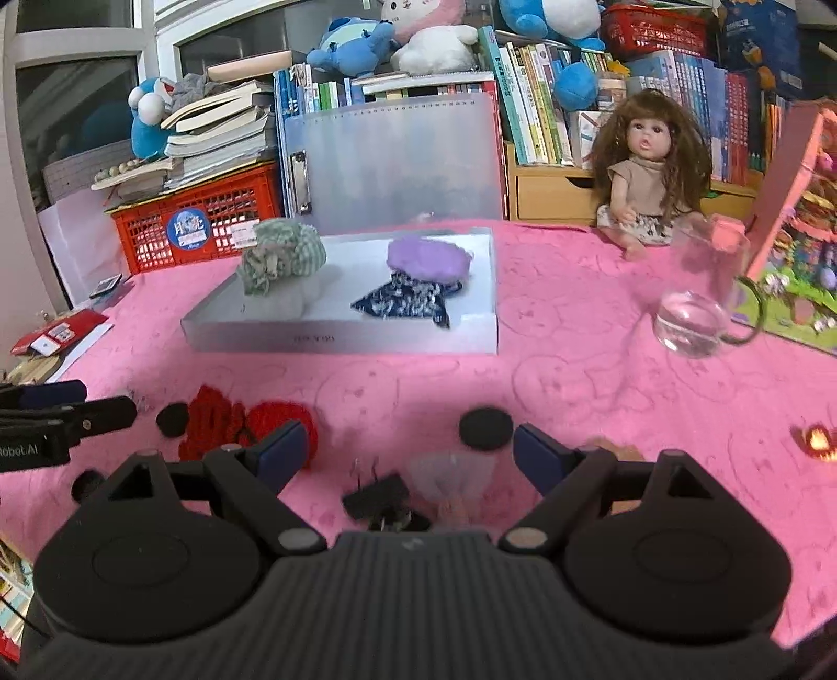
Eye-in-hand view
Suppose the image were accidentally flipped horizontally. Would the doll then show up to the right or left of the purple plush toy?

Left.

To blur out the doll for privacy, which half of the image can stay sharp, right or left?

Left.

